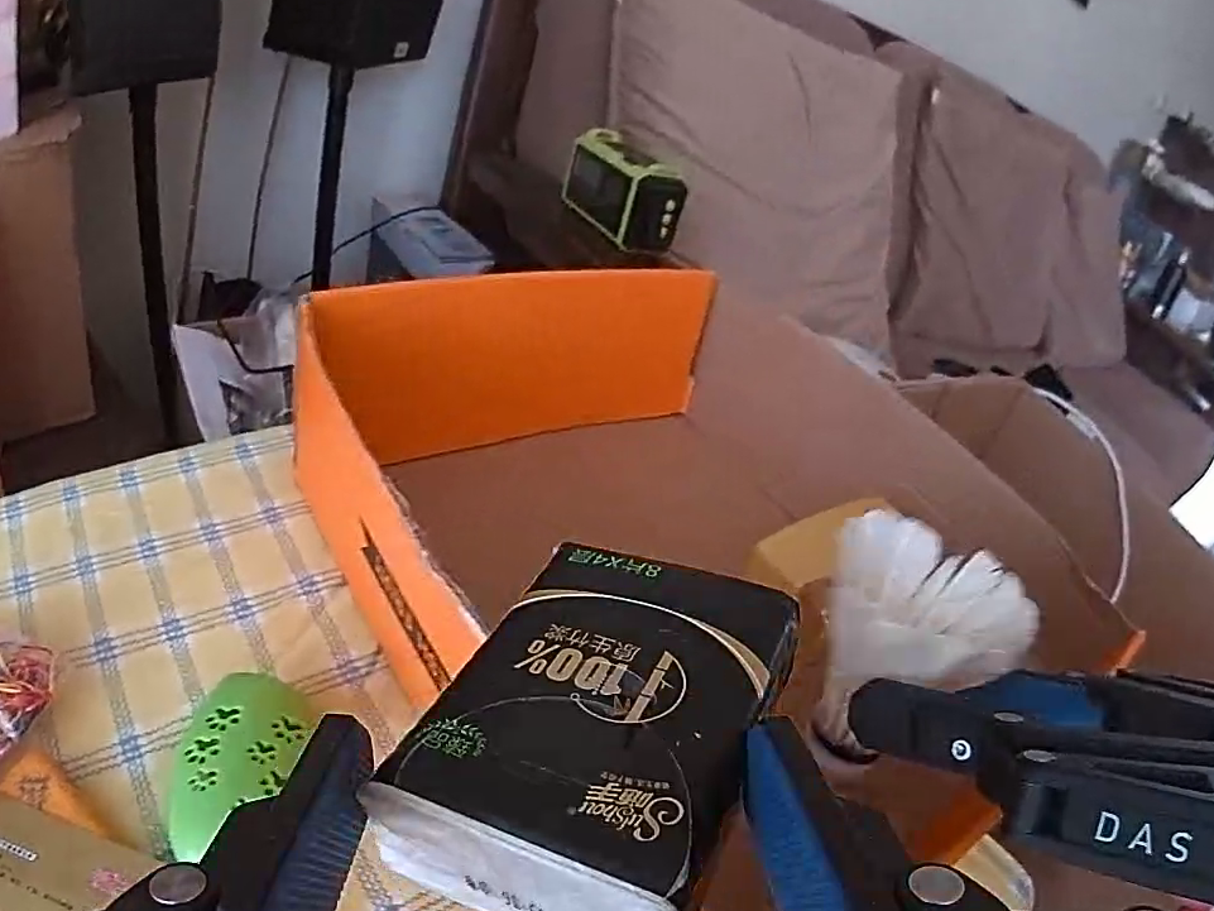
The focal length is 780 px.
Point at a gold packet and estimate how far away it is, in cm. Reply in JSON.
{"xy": [19, 857], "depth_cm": 18.2}
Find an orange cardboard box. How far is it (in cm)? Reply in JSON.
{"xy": [360, 478], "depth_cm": 24.5}
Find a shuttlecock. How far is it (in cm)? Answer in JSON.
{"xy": [929, 604], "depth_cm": 21.0}
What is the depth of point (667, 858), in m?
0.096
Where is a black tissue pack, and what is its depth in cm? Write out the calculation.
Pixel: (600, 730)
Edge pixels: (447, 687), (737, 795)
Apparent span = √((737 − 447)² + (795 − 687)²) = 309 px
True span ≈ 4.7 cm
Depth = focal length × true span ÷ apparent span = 780 × 4.7 ÷ 309 = 11.9 cm
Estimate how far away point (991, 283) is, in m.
1.248
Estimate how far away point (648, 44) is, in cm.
77.8
